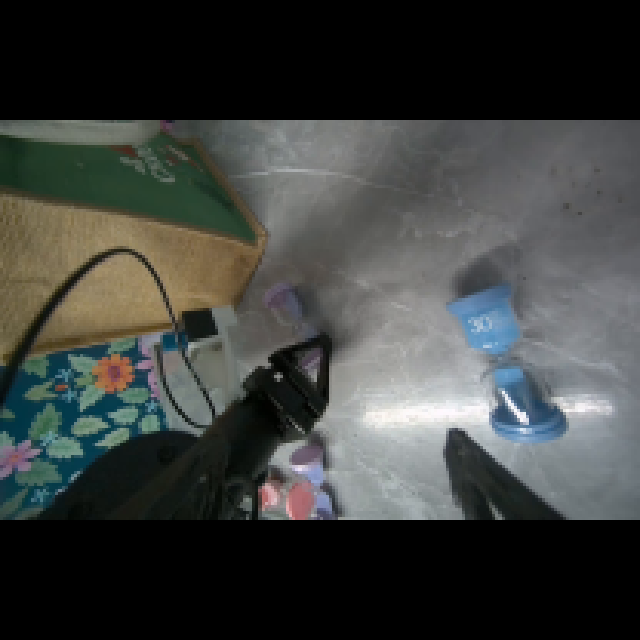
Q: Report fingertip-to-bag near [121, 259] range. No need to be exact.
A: 269 millimetres
